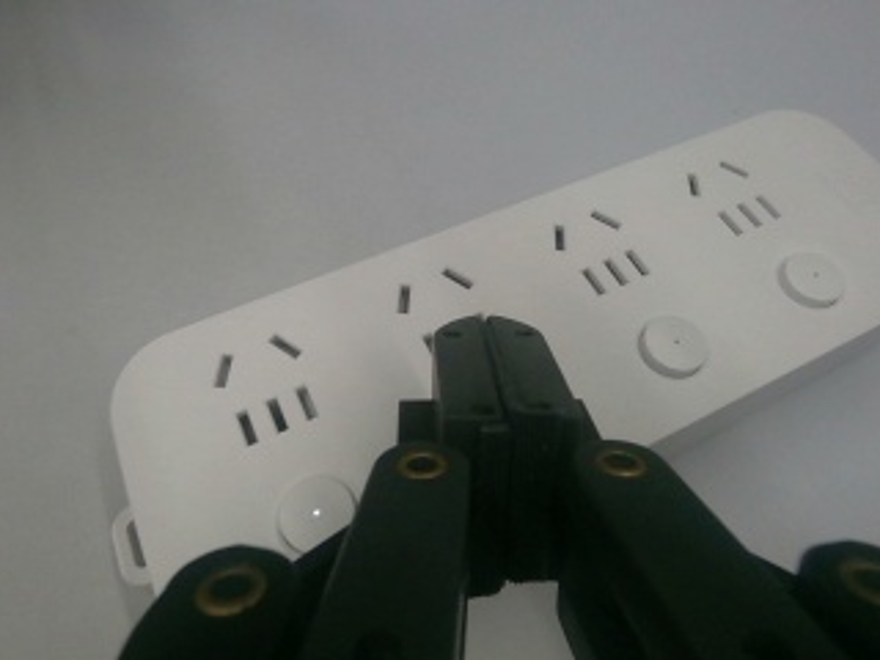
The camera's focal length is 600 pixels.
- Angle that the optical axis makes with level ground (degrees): 61
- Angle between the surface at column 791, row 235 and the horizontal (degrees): 1
